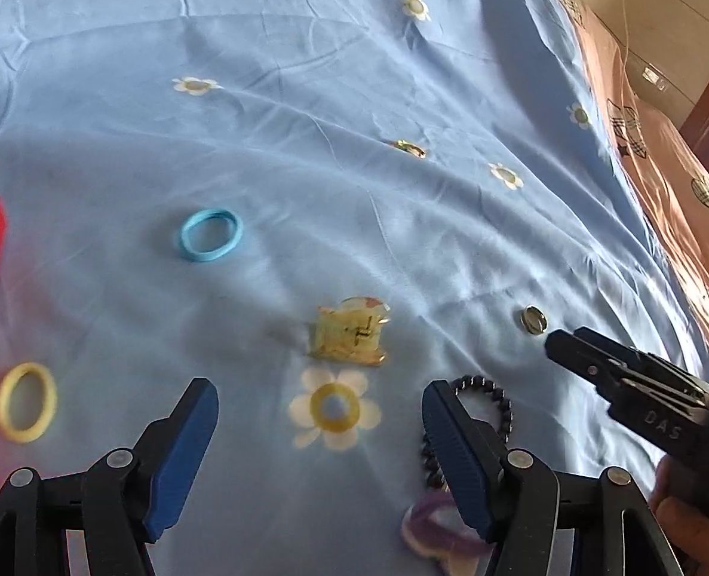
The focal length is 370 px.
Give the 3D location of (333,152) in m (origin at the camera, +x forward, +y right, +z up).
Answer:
(0.276, -0.015, 0.107)

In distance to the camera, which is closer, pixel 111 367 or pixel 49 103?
pixel 111 367

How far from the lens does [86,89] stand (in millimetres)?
239

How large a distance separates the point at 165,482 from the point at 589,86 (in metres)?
0.766

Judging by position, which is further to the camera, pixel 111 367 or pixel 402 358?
pixel 402 358

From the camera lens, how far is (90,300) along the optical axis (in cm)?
15.9

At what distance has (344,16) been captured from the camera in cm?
37.2

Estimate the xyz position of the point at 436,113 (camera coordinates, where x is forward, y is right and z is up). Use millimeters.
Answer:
(411, 105, 214)

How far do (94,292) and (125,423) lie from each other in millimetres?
77

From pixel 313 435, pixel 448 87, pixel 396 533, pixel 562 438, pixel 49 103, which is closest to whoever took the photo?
pixel 396 533

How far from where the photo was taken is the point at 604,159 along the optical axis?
478 millimetres

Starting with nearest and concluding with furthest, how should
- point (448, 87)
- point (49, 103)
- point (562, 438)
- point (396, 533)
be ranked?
1. point (396, 533)
2. point (562, 438)
3. point (49, 103)
4. point (448, 87)

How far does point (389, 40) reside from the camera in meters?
0.406

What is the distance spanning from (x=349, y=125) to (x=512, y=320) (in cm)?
22.2

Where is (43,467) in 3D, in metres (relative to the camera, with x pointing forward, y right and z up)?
(0.102, -0.132, -0.078)

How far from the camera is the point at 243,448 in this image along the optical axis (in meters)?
0.145

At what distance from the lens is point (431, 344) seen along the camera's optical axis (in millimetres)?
210

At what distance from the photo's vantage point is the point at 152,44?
28.0 centimetres

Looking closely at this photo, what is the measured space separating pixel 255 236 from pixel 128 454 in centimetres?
16.2

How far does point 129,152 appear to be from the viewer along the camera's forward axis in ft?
0.700

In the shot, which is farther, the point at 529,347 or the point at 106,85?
the point at 106,85

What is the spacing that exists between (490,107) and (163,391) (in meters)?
0.540
